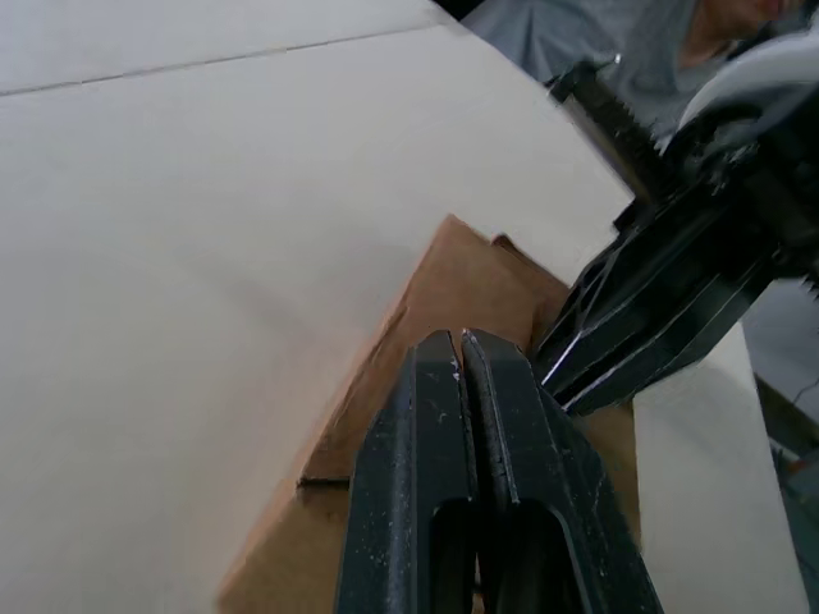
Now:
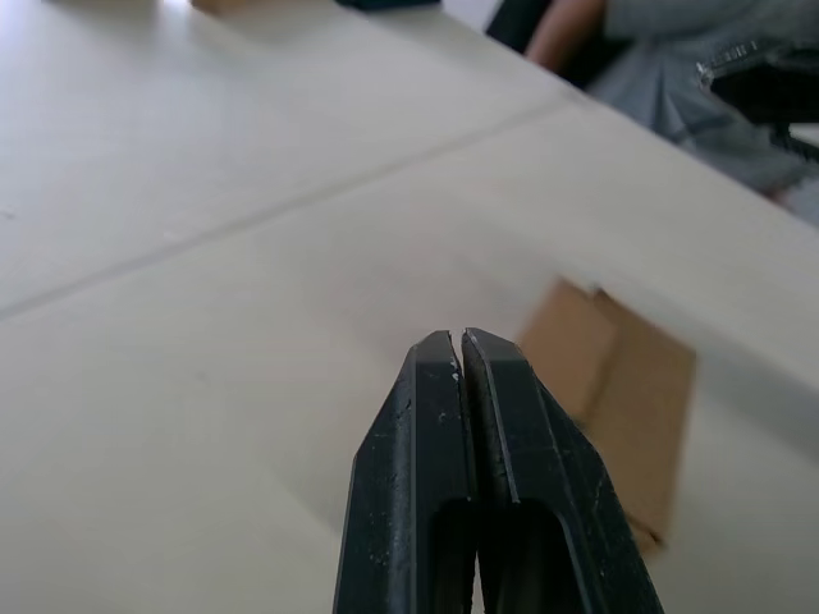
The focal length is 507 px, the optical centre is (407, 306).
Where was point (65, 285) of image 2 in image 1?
out of view
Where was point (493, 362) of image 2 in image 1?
on the gripper
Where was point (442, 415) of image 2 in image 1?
on the gripper
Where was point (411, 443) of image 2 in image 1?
on the gripper
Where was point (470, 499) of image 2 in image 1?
on the gripper
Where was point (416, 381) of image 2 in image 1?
on the gripper
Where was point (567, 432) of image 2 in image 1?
on the gripper
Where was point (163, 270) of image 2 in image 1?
out of view
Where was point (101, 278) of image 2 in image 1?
out of view
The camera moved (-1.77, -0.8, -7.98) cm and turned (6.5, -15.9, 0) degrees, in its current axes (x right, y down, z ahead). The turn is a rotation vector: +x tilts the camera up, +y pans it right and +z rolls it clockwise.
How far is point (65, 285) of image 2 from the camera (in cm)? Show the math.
In image 1: out of view, so can't triangulate
Depth by eye: about 21.3 cm
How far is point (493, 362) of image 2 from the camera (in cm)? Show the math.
In image 1: it moves with the camera, so can't triangulate
Depth by eye: about 7.6 cm
